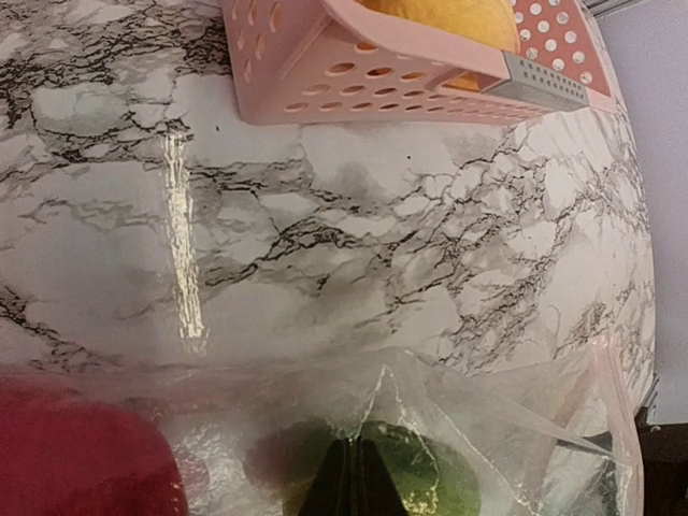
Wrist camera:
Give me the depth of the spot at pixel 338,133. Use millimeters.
Around 159 mm.
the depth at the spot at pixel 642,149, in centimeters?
Approximately 48.0 cm.
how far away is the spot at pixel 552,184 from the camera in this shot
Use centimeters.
That's 26.5 cm.
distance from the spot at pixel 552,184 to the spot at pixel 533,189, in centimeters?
I'd say 3.6 cm.
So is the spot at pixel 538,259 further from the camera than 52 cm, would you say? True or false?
False
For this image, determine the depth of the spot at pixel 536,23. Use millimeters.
Roughly 187 mm.
